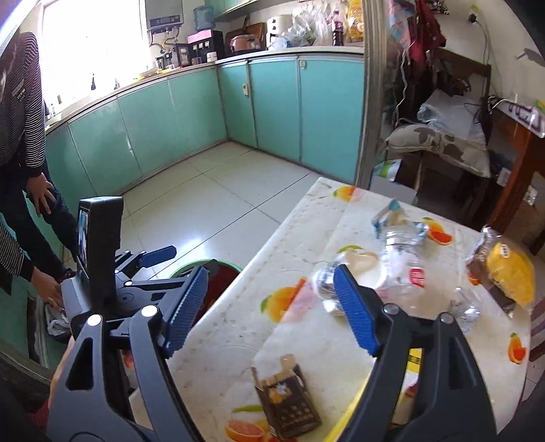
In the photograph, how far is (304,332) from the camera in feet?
0.674

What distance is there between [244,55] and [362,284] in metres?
1.450

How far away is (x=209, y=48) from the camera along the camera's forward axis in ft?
4.535

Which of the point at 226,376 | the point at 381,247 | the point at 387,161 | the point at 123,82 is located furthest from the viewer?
the point at 123,82

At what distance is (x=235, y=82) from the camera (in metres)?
1.307

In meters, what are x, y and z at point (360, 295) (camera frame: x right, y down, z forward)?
(0.041, 0.038, 0.086)

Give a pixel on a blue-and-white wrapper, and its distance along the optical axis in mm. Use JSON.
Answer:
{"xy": [392, 218], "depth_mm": 291}

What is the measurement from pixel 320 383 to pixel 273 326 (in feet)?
0.281

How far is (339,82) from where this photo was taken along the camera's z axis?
0.816 meters

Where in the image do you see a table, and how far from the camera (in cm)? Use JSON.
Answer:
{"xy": [238, 326], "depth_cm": 21.6}

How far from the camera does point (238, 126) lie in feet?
5.240

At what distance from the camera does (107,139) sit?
3.487 ft

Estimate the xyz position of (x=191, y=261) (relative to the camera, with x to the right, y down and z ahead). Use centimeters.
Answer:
(-34.5, 20.7, 84.4)

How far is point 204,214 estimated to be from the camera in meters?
1.069

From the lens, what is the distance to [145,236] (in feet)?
3.213

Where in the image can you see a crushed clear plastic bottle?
[402,258]

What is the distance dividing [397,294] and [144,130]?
1658 millimetres

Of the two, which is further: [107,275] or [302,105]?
[302,105]

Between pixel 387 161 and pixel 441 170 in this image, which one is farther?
pixel 441 170

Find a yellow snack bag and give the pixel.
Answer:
[508, 272]

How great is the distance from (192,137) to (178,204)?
2.333 feet

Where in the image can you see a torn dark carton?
(286, 401)
